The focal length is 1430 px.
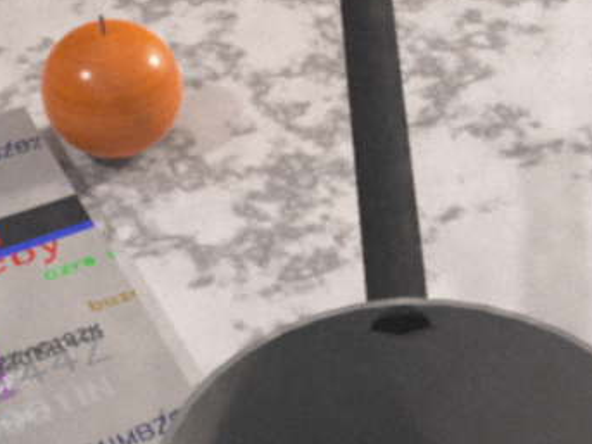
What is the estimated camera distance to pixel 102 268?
24.51 inches

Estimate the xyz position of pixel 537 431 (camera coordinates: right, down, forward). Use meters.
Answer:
(0.087, 0.075, 0.510)

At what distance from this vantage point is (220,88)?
2.449 feet

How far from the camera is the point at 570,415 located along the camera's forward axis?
49.4 centimetres

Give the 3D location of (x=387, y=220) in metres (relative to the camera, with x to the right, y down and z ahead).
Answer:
(0.033, -0.001, 0.514)

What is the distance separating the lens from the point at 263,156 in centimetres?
70.4

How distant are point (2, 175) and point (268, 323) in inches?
5.94

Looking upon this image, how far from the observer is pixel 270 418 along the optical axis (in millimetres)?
502

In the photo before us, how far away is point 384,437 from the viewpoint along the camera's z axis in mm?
533

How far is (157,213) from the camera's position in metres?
0.68

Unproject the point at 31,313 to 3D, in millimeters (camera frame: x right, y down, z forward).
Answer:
(-111, 38, 603)

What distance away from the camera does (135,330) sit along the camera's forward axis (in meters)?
0.59

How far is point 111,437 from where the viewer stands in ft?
1.81
